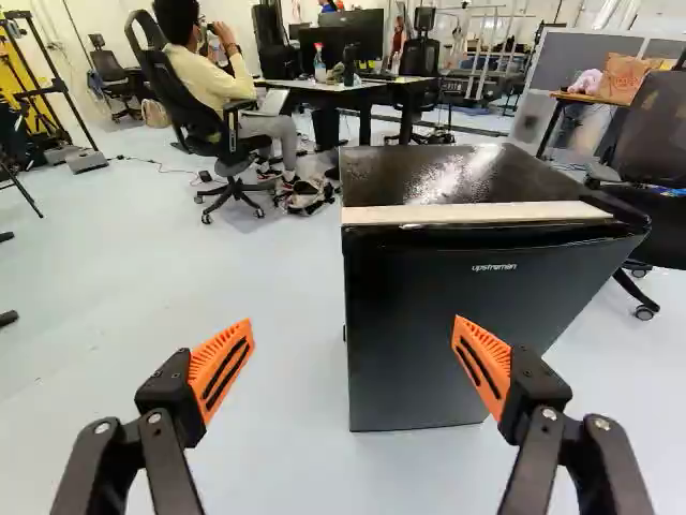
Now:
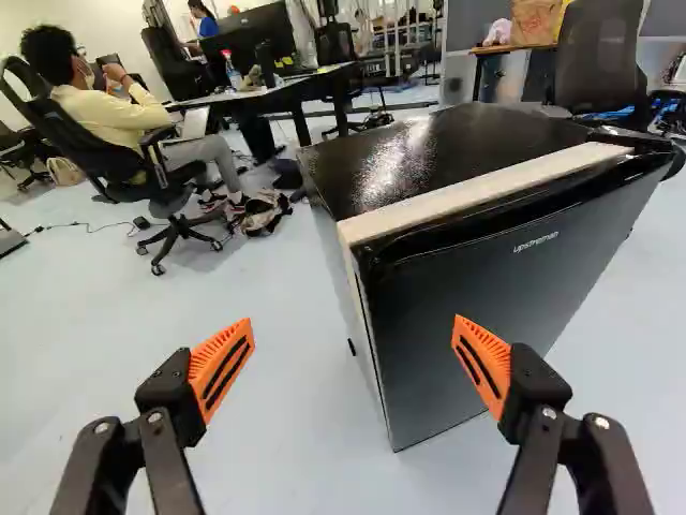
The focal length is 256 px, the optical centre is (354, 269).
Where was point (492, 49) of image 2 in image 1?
[574, 97]
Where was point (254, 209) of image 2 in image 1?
[301, 190]
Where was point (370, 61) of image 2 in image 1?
[453, 80]
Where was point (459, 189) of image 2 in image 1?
[445, 209]
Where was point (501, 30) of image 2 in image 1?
[590, 80]
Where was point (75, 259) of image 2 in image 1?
[142, 191]
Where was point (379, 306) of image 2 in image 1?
[355, 279]
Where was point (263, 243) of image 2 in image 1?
[299, 221]
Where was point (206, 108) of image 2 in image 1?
[286, 91]
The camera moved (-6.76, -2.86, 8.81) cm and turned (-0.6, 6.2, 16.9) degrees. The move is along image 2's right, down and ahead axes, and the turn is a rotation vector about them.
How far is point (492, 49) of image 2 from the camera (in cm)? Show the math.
Same point in image 1: (574, 97)
Lens distortion: too large to triangulate
Depth by eye ≈ 226.8 cm
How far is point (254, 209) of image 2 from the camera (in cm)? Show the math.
Same point in image 1: (301, 190)
Lens distortion: small
Corrected for the turn = (301, 190) rotated by (0.6, -6.2, -16.9) degrees = (249, 208)
Parallax in x = 249 - 254 = -5 px, too small to triangulate
Depth by eye ≈ 188.8 cm
